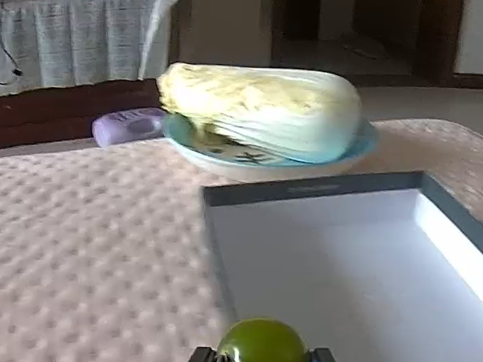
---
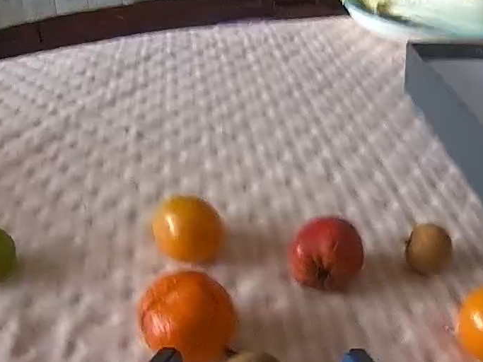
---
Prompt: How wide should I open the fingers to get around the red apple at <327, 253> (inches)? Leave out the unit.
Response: 1.3

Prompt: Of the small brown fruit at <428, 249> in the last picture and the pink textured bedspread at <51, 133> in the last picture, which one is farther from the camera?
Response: pink textured bedspread

